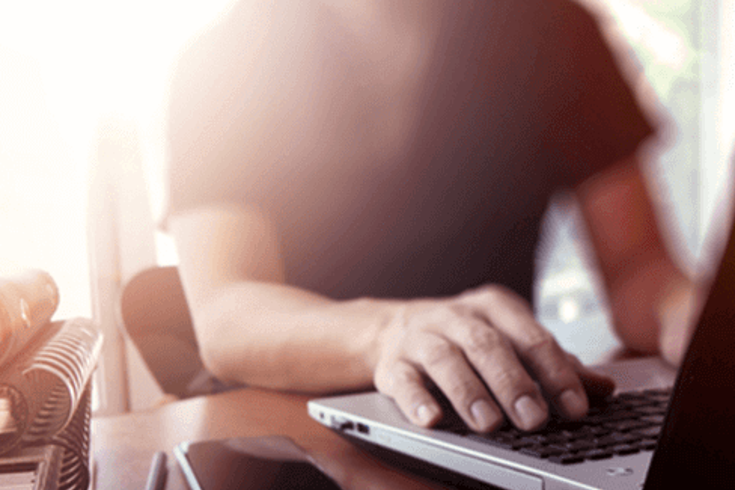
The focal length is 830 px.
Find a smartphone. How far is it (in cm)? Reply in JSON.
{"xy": [256, 480], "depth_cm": 54.2}
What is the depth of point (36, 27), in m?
0.51
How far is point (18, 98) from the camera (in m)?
0.49
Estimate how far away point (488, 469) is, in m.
0.50
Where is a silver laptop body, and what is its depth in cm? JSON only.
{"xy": [503, 462], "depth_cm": 48.9}
